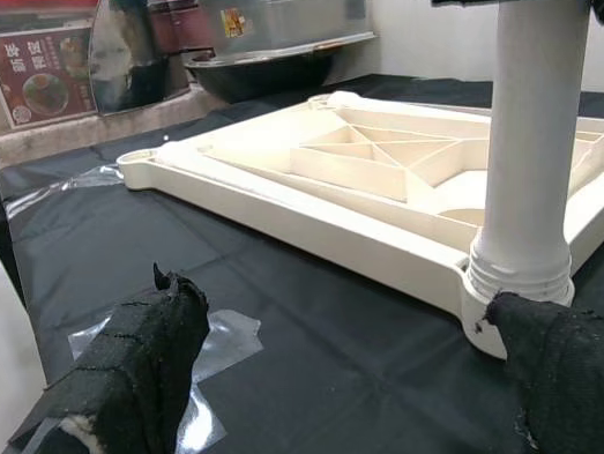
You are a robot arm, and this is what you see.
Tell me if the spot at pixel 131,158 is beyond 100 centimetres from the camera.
Nope
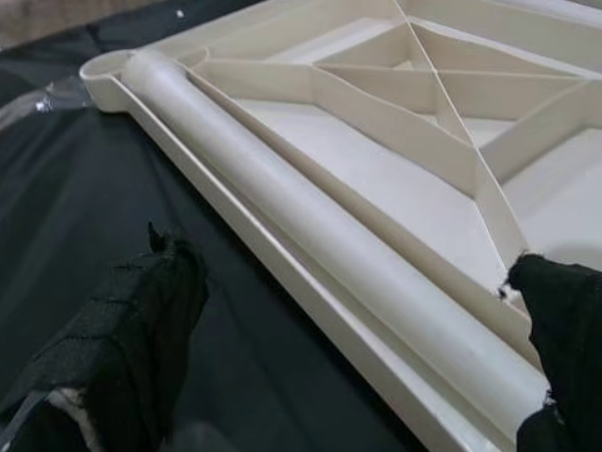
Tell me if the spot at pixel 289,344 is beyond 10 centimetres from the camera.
Yep
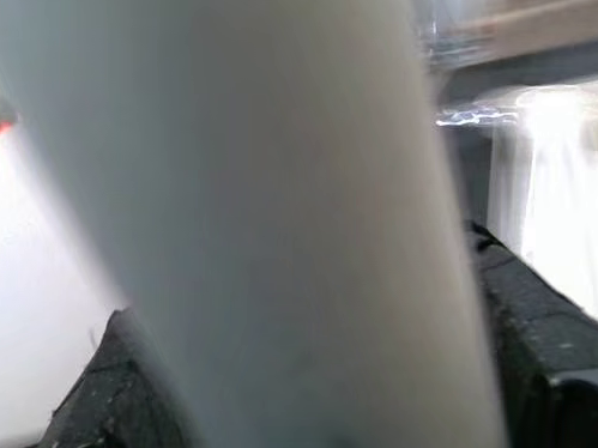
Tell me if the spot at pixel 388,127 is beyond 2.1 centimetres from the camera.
Yep
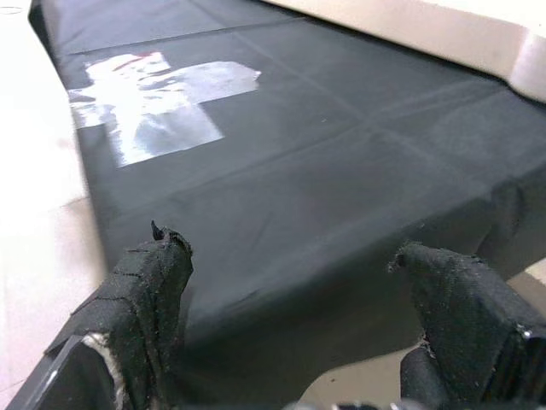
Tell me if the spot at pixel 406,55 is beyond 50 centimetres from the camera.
Nope
